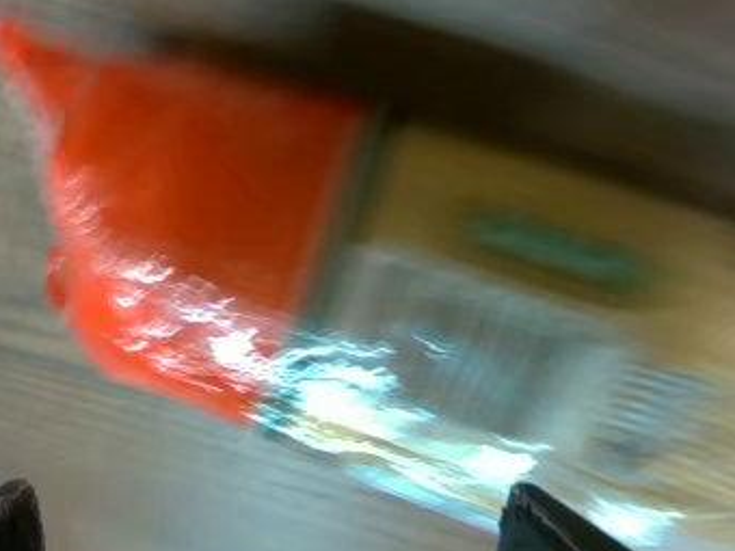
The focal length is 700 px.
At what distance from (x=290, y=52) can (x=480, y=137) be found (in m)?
0.04

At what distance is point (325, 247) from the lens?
11.7cm

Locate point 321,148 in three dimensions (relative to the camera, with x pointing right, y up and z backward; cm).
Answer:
(-0.8, 2.1, -11.5)

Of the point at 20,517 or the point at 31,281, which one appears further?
the point at 31,281

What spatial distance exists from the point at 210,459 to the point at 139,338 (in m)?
0.11

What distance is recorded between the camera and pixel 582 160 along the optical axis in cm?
13.2

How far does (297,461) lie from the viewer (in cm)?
21.3

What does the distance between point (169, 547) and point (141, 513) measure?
24mm

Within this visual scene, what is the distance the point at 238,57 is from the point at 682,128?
7.8 cm

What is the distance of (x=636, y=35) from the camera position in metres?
0.12

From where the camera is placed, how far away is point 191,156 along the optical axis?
0.11 metres

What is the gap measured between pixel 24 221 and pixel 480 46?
121 mm

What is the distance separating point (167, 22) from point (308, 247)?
0.05 m

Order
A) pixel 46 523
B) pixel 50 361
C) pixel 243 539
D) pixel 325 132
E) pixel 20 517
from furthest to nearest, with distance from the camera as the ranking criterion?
pixel 46 523
pixel 243 539
pixel 50 361
pixel 325 132
pixel 20 517

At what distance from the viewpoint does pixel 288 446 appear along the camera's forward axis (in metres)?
0.21

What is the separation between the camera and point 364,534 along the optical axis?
0.761ft

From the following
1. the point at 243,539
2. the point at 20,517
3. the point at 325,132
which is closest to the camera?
the point at 20,517

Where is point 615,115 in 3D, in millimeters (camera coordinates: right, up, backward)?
(41, 27, -125)

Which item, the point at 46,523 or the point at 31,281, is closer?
the point at 31,281

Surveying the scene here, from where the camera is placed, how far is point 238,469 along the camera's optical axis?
224 mm

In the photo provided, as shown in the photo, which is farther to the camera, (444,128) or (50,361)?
(50,361)

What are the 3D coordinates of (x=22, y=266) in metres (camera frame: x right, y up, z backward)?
(-0.095, 0.002, -0.182)

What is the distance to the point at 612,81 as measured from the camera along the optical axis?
12.1cm
